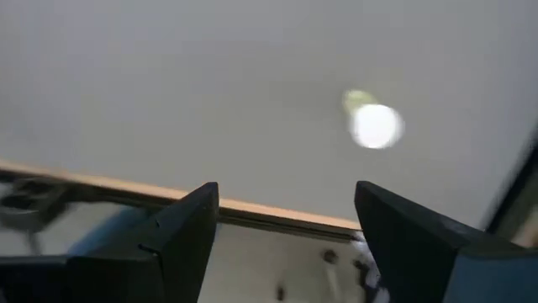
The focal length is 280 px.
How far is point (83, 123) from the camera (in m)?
0.25
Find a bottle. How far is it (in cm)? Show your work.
Position in the image: (375, 124)
Opposite edges: (355, 142), (380, 103)
Apparent span = sqrt((380 - 355)^2 + (142 - 103)^2) = 46 px
Real span: about 2.6 cm
Distance = focal length * real span / apparent span = 280 * 2.6 / 46 = 15.8 cm
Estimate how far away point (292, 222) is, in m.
0.27
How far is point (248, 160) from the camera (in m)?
0.25
